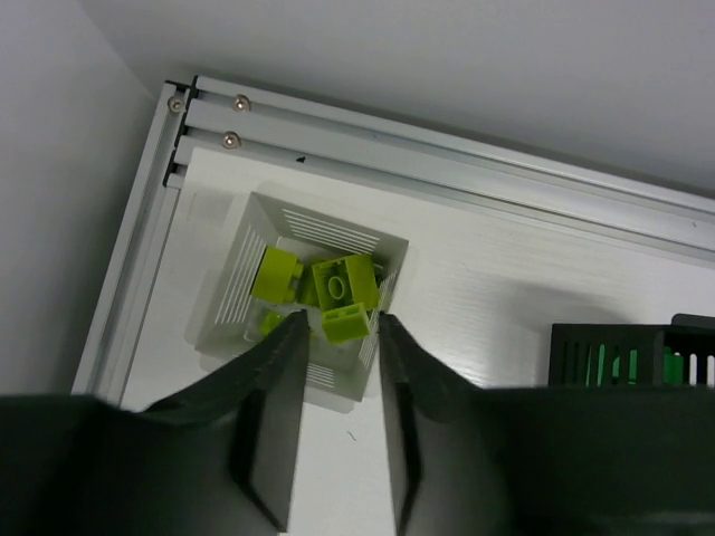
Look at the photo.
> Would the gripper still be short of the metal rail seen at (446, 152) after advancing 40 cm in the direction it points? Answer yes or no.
No
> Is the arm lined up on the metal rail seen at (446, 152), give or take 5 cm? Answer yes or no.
No
